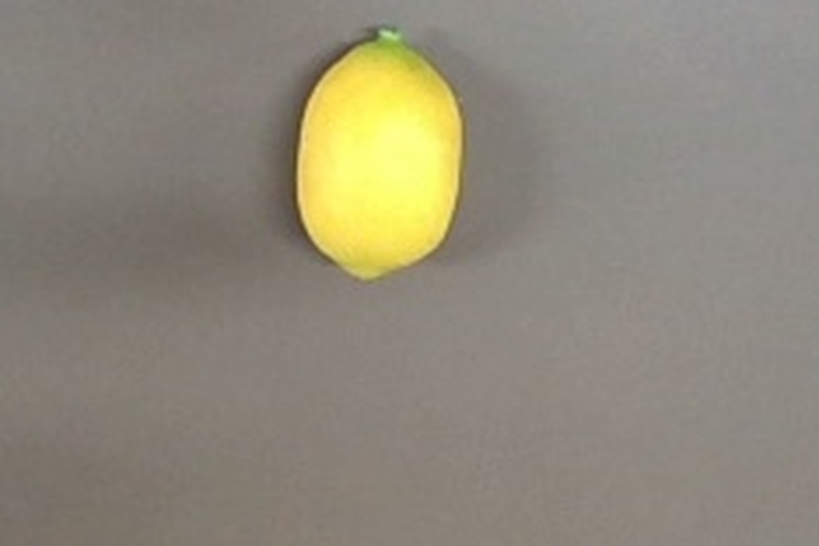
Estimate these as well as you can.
How far into the scene is the lemon located at (376,152), counting from the camera? -> About 47.6 cm.
I need the width of the lemon located at (376,152). -> About 5.8 cm.
Okay, and how long is the lemon located at (376,152)? -> About 9.0 cm.
